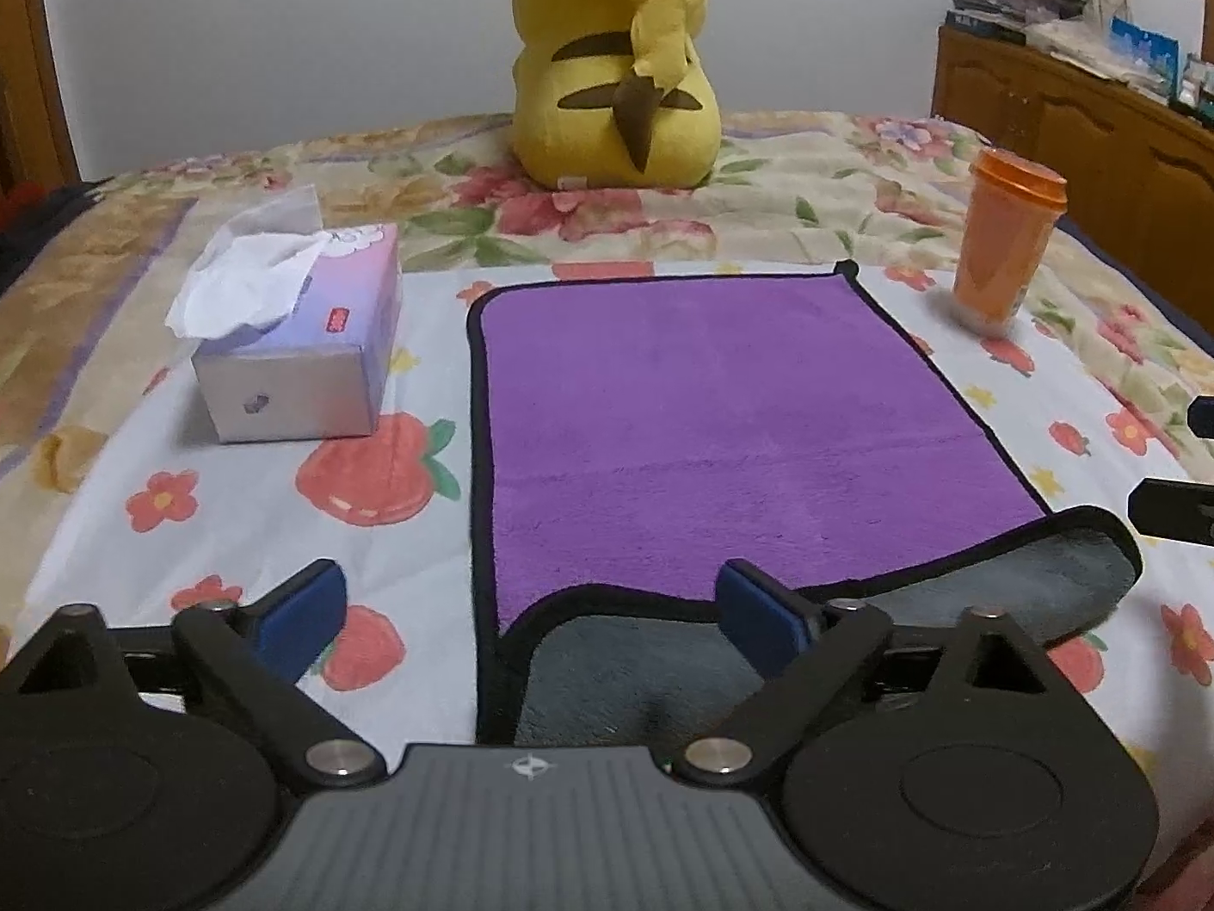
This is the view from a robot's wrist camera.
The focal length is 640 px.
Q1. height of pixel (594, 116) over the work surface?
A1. ~7.7 centimeters

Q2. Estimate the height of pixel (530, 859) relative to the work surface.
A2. ~14.3 centimeters

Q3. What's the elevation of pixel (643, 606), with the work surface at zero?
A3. ~2.7 centimeters

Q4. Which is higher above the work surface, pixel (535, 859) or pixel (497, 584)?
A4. pixel (535, 859)

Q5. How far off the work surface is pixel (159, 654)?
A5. ~12.3 centimeters

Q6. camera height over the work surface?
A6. ~20.1 centimeters

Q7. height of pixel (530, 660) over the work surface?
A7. ~3.4 centimeters

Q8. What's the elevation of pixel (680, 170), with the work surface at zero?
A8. ~2.0 centimeters

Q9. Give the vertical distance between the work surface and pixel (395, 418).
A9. ~0.0 centimeters

